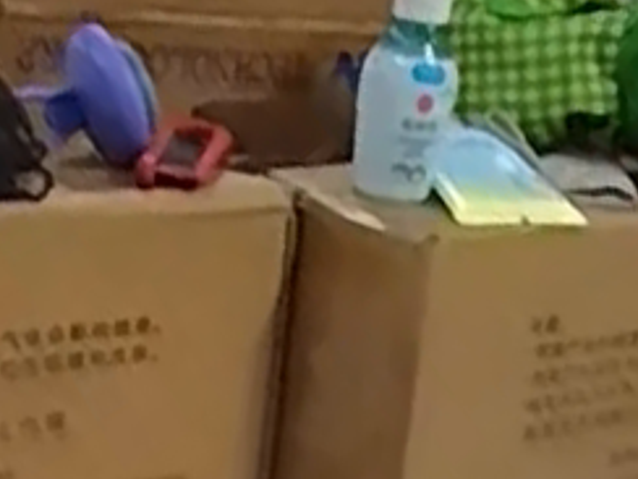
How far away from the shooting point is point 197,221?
667mm

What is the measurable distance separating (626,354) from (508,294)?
91mm

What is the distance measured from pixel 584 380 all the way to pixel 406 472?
0.342 ft

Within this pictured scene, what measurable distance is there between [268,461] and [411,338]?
0.092m

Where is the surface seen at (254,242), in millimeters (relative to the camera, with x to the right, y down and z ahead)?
(-26, 1, 686)

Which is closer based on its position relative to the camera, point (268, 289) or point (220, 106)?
point (268, 289)

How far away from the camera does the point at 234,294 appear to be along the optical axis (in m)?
0.681

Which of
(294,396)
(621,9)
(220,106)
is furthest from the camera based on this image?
(220,106)

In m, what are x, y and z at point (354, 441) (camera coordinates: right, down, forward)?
(0.014, 0.083, 0.698)

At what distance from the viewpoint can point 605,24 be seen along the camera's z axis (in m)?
0.810

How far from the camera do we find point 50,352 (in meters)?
0.632

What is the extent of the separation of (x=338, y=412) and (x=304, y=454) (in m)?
0.027

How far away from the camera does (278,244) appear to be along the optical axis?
696 mm

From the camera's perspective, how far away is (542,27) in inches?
31.68

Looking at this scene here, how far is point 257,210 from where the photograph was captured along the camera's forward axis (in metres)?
0.687

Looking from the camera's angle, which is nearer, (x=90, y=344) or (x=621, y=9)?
(x=90, y=344)

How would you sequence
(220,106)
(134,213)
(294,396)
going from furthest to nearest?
(220,106)
(294,396)
(134,213)

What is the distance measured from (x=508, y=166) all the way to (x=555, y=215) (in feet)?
0.179

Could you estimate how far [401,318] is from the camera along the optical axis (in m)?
0.683

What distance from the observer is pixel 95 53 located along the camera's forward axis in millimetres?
705

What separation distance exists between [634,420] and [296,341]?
0.165 metres

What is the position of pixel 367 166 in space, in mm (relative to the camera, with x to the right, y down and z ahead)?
(20, -31, 712)

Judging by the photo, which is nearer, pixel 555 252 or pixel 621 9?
pixel 555 252
